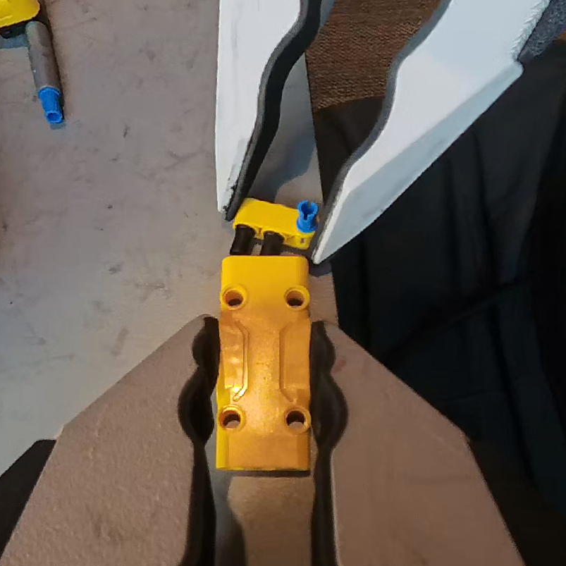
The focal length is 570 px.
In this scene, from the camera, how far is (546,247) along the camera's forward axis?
10.22 inches

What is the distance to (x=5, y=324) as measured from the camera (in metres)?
0.154

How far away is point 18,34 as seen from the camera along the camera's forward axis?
0.630ft

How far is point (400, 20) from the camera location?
3.645ft

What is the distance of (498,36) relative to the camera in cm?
13.3

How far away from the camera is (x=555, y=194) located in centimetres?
26.9

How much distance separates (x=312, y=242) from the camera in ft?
0.519

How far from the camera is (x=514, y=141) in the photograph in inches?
11.72

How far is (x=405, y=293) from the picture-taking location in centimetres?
28.5
